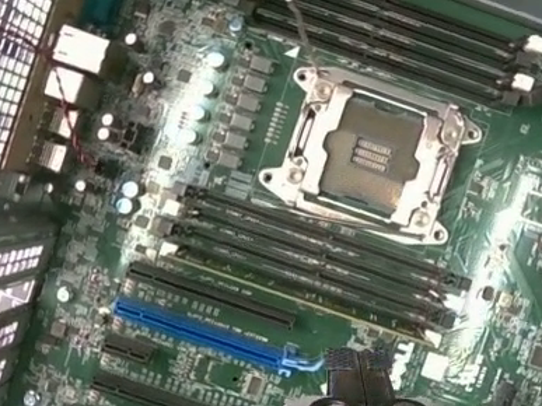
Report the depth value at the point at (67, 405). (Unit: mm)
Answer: 300 millimeters.
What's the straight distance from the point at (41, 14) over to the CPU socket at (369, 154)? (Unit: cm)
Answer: 16.8 centimeters.
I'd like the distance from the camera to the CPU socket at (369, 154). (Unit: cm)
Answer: 28.5 centimeters.
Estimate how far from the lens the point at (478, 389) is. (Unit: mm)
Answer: 286 millimeters.
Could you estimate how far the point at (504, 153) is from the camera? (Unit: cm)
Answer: 28.1 centimeters.
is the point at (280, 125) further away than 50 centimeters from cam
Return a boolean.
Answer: False
